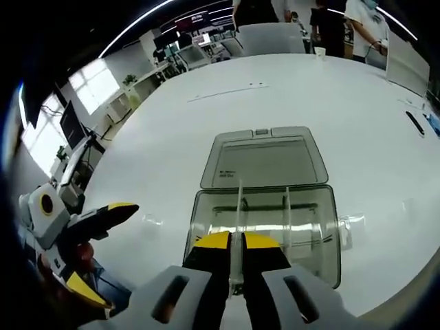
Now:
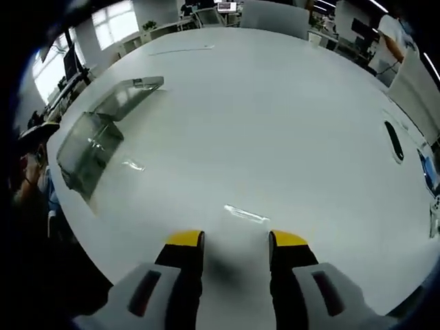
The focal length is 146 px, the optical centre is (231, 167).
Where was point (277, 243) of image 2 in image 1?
on the gripper
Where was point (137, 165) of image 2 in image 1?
[356, 216]
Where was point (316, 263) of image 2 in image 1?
on the gripper
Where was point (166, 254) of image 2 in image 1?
on the gripper
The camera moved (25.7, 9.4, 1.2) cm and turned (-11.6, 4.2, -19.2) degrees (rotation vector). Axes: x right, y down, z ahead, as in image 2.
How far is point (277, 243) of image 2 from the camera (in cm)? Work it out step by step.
Match in image 1: it moves with the camera, so can't triangulate
Depth ≈ 8.2 cm
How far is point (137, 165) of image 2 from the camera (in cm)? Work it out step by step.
Match in image 1: (356, 216)
Lens distortion: too large to triangulate
Depth ≈ 15.5 cm
